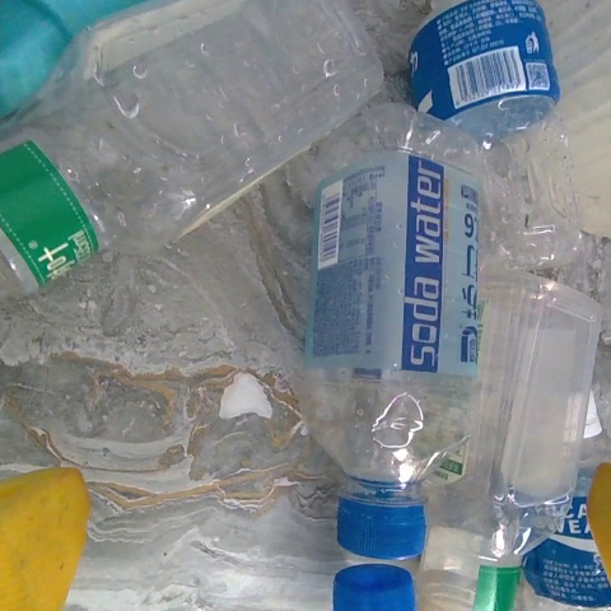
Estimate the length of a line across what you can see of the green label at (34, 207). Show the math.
True span ≈ 1.9 cm
Edges: (3, 231), (67, 183)
Span in the image = √((67 − 3)² + (231 − 183)²) = 80 px
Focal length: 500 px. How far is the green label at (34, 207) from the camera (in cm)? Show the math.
Distance = focal length × true span ÷ span in the image = 500 × 1.9 ÷ 80 = 11.9 cm
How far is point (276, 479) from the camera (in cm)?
19.5
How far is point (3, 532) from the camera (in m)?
0.07
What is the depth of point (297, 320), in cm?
20.8
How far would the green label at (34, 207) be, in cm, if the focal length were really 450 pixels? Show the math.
Distance = focal length × true span ÷ span in the image = 450 × 1.9 ÷ 80 = 10.7 cm
